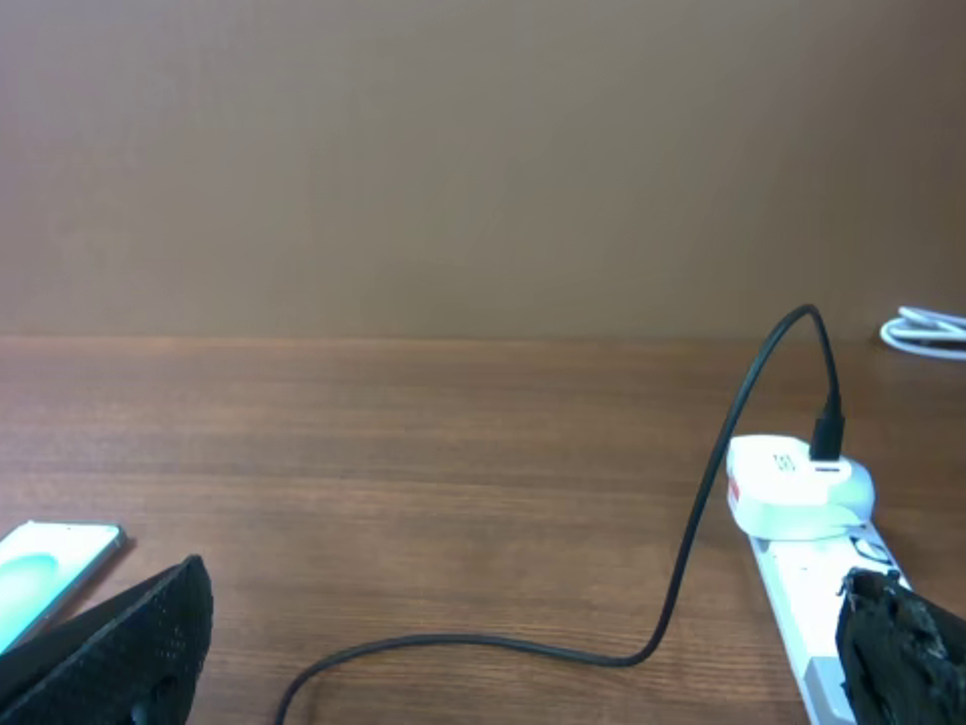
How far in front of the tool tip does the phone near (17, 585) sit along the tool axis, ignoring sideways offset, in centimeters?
18.7 centimetres
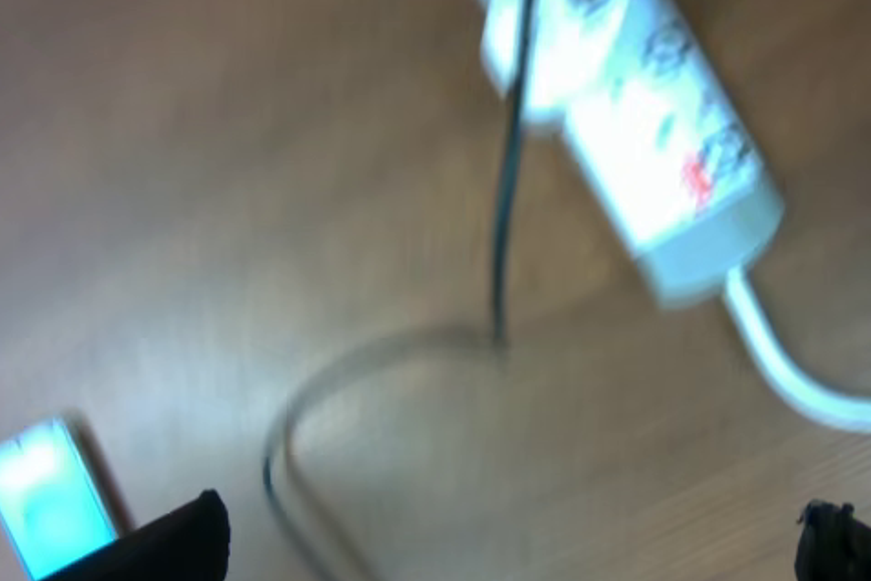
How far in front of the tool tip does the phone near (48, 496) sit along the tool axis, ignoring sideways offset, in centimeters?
19.6 centimetres
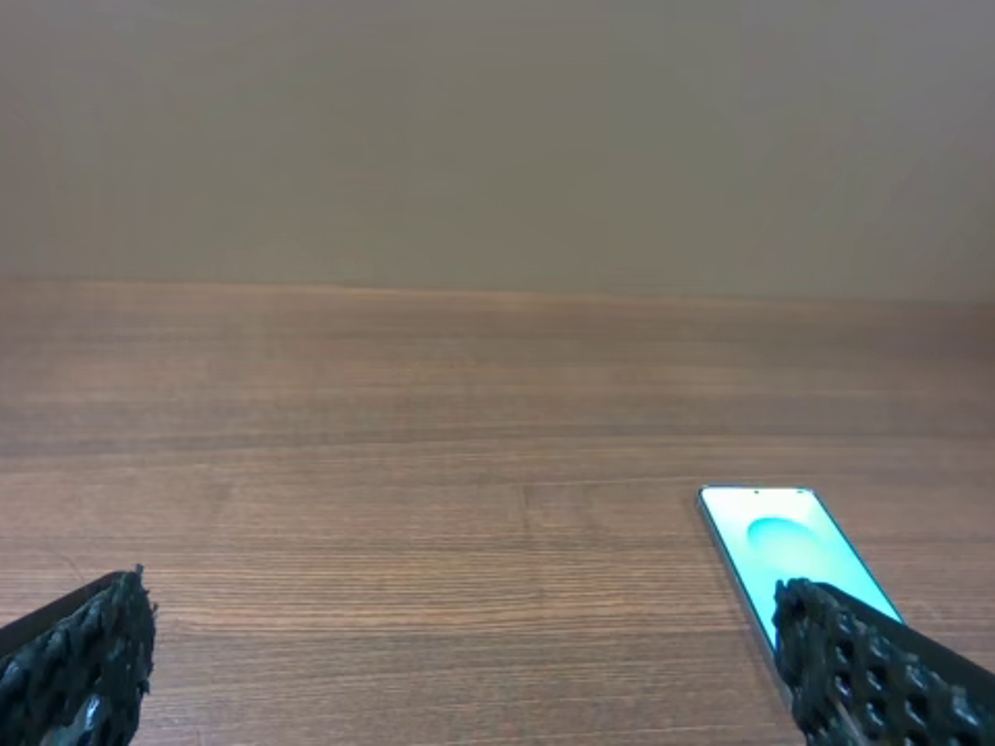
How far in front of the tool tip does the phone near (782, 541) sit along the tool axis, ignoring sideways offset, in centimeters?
20.8 centimetres
